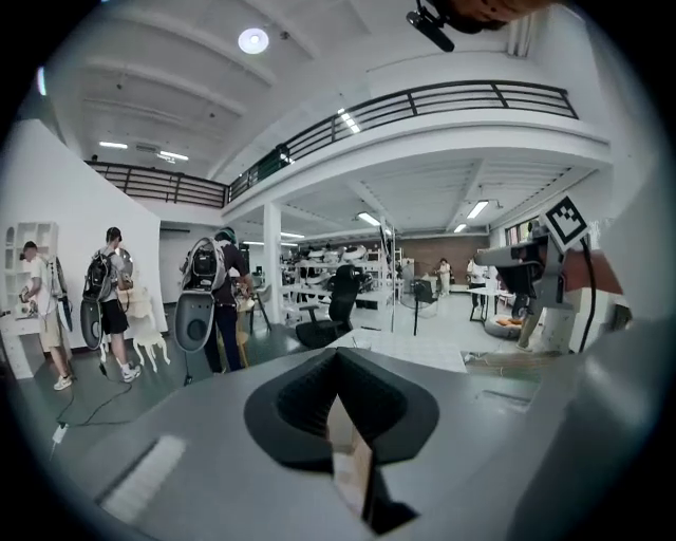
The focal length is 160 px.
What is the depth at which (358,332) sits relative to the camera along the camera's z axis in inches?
38.76

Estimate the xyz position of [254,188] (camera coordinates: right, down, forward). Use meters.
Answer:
(-1.722, -1.662, 2.858)

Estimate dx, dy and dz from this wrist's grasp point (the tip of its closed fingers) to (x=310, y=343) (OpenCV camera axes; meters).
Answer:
(-0.272, 0.660, 1.315)

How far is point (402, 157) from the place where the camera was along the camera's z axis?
1521 mm

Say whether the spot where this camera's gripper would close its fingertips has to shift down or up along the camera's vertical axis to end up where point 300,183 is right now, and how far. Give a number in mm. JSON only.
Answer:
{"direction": "up", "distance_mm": 1407}

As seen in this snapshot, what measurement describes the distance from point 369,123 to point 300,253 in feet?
7.81

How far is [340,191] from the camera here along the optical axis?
3.06 meters

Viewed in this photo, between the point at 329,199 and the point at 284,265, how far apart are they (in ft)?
6.13

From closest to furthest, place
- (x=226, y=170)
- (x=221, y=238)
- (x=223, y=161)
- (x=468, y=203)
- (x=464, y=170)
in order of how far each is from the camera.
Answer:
(x=221, y=238), (x=464, y=170), (x=468, y=203), (x=223, y=161), (x=226, y=170)

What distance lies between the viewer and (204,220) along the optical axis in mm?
3507

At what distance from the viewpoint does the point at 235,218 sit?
3538 millimetres

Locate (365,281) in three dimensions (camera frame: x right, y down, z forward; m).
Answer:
(0.404, 0.177, 2.254)

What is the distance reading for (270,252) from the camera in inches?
107.54

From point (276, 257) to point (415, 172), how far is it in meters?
2.81

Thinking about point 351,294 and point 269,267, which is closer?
point 351,294

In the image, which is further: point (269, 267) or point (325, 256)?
point (269, 267)

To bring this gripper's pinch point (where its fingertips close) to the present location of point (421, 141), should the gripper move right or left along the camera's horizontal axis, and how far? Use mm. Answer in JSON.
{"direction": "right", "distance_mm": 928}

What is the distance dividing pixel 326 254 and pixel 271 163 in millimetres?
2559

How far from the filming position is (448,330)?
9.304 feet

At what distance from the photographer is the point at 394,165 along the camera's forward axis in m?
1.68

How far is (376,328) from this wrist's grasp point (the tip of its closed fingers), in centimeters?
197.2

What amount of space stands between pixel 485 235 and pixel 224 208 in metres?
8.17

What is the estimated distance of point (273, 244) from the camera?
2.75 m

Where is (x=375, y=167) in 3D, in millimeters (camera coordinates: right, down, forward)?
(469, -1269, 1761)

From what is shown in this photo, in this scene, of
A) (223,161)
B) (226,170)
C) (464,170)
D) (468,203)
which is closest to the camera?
(464,170)

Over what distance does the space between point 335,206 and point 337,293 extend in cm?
277.7

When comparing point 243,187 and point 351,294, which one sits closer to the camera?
point 351,294
